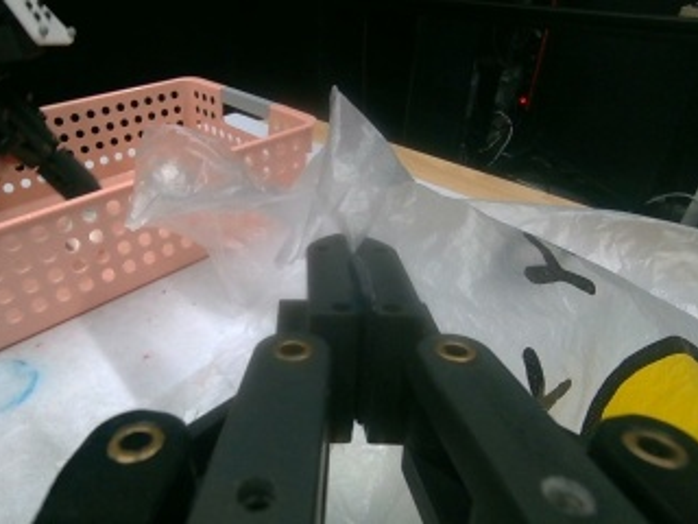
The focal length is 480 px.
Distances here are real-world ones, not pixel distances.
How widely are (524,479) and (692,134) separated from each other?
1.696 m

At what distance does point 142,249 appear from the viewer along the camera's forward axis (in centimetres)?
31.1

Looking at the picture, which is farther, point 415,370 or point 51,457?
point 51,457

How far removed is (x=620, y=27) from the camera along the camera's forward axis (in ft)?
3.042

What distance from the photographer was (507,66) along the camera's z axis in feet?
5.991

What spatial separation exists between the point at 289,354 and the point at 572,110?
1.943m

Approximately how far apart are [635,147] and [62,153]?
169.0 cm

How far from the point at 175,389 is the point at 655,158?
1673 mm

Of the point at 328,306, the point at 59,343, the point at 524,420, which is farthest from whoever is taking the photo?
the point at 59,343

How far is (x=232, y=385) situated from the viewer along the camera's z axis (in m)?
0.259

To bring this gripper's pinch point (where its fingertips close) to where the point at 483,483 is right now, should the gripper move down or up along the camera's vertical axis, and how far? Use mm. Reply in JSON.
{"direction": "down", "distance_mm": 18}

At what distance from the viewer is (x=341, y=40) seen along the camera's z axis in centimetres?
137.1

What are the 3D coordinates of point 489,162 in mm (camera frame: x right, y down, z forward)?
(536, -383, 1877)

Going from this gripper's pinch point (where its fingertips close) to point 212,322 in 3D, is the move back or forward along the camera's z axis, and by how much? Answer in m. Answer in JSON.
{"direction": "forward", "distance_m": 0.188}

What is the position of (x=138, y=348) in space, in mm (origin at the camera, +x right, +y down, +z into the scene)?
(-129, 53, 280)

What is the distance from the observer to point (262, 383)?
6.5 centimetres

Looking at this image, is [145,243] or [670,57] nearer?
[145,243]

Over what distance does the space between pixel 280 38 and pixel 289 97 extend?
6.52 inches

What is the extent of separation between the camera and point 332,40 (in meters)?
1.362

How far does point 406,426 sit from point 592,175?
73.99 inches

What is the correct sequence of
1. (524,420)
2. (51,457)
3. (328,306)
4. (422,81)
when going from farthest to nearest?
(422,81)
(51,457)
(328,306)
(524,420)

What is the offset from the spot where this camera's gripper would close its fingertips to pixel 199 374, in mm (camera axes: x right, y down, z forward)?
(-85, 58, 152)

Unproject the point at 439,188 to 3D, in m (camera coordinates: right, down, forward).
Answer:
(0.089, -0.073, 0.483)

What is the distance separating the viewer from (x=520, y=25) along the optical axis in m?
1.036

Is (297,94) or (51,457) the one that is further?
(297,94)

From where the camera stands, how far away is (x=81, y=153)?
43.5 centimetres

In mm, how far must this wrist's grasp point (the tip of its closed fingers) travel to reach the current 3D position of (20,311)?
253
